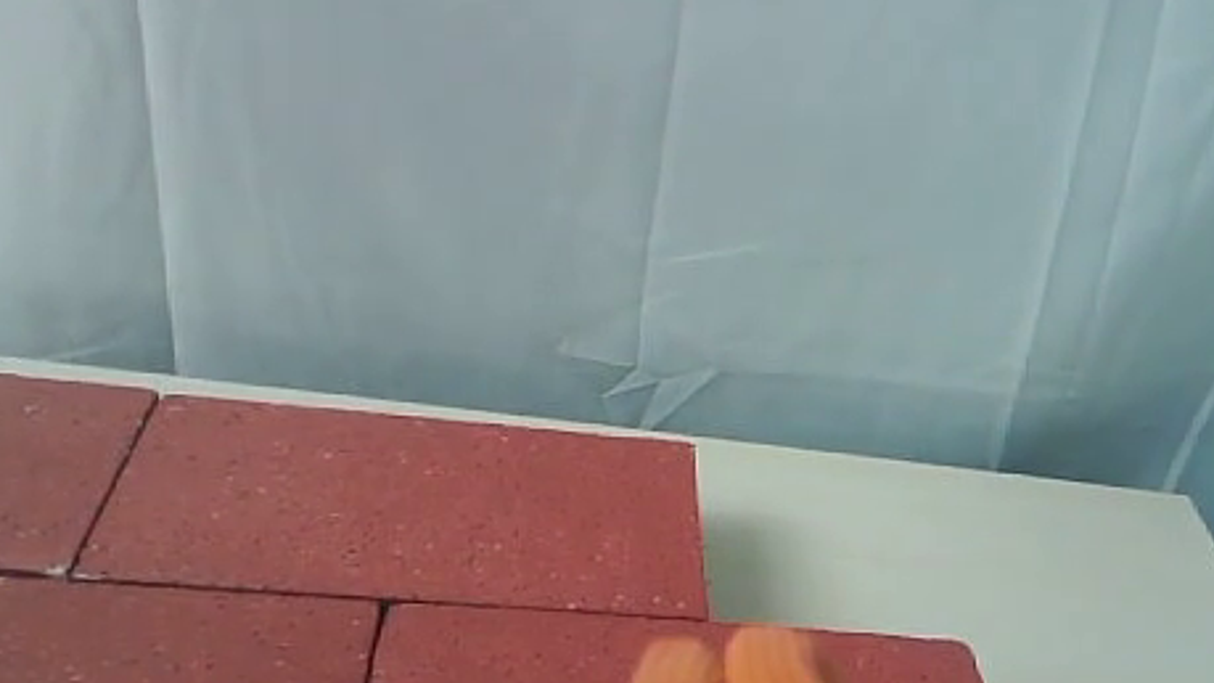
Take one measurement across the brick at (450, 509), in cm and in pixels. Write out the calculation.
Real span ≈ 23.2 cm
Opposite edges: (118, 486), (698, 527)
Span in pixels = √((698 - 118)² + (527 - 486)²) = 581 px
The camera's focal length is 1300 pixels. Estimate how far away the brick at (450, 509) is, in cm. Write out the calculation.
Distance from the camera = focal length · real span / span in pixels = 1300 · 23.2 / 581 = 51.9 cm
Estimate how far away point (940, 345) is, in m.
0.724
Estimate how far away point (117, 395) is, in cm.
56.1
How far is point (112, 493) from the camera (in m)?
0.513
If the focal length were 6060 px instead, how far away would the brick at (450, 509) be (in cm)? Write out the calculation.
Distance from the camera = focal length · real span / span in pixels = 6060 · 23.2 / 581 = 242.0 cm
